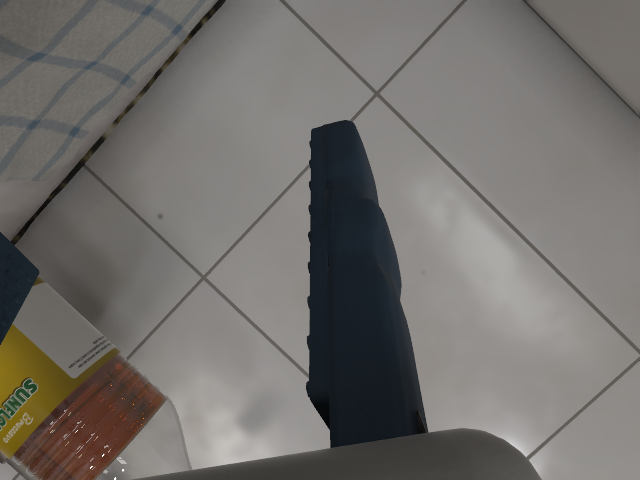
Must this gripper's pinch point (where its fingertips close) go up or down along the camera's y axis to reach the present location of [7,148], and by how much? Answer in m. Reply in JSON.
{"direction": "up", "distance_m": 0.036}

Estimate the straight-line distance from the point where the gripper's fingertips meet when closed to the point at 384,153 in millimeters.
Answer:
278

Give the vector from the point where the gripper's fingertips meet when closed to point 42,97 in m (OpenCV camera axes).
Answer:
(-0.164, -0.064, 0.167)

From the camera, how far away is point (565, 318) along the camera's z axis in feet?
1.35

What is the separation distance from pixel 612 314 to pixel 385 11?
11.75 inches

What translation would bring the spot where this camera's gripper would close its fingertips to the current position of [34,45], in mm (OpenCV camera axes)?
(-147, -79, 127)

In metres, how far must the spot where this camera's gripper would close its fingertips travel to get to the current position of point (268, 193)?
0.28

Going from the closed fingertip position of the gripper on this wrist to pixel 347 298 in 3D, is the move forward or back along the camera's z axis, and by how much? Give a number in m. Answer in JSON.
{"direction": "back", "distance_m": 0.053}

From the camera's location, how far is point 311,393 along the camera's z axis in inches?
2.89

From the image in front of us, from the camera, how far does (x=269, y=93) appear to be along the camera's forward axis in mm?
404

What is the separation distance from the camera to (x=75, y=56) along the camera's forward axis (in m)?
0.30

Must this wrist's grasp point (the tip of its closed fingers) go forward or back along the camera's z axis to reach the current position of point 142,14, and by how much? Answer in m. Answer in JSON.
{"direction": "forward", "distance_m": 0.187}

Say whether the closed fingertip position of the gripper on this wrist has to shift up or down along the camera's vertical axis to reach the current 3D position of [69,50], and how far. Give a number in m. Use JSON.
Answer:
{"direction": "up", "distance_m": 0.086}

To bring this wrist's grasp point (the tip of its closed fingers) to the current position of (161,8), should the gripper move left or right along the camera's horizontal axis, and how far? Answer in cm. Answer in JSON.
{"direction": "left", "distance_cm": 10.4}

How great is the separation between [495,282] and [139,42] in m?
0.32

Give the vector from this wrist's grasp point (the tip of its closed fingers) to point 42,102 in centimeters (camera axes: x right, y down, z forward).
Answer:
(-16.6, -6.2, 17.0)

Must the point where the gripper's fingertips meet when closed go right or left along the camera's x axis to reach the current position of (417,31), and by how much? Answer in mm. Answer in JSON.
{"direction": "right", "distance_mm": 74}

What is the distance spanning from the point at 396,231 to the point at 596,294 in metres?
0.17

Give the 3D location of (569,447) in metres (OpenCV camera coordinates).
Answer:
(0.207, 0.172, 0.425)

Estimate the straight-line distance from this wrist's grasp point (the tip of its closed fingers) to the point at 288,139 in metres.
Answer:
0.28
